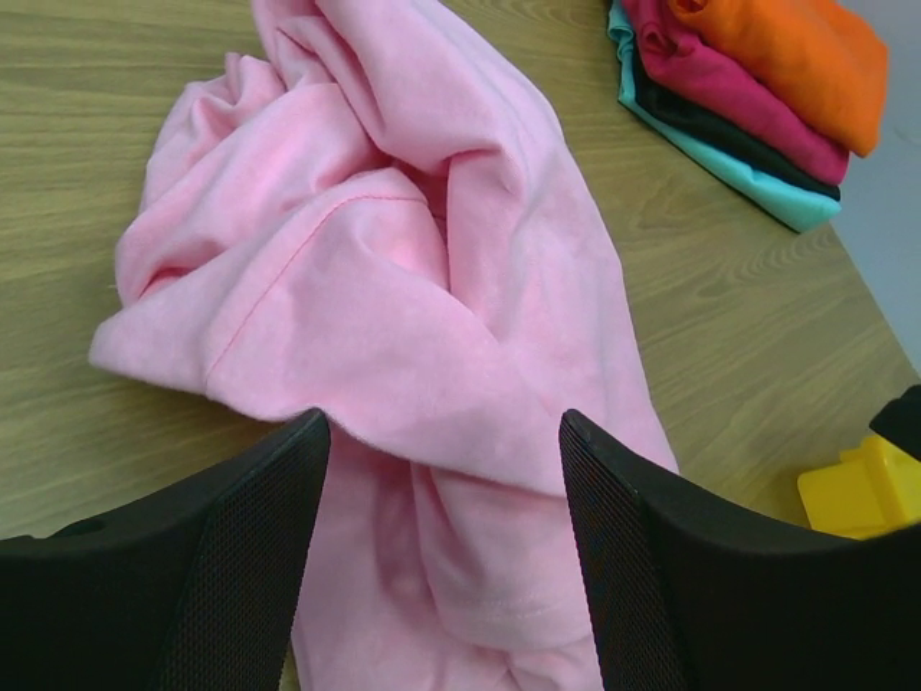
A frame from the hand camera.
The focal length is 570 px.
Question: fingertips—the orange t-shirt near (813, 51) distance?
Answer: 43.1 centimeters

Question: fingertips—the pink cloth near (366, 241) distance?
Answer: 5.7 centimeters

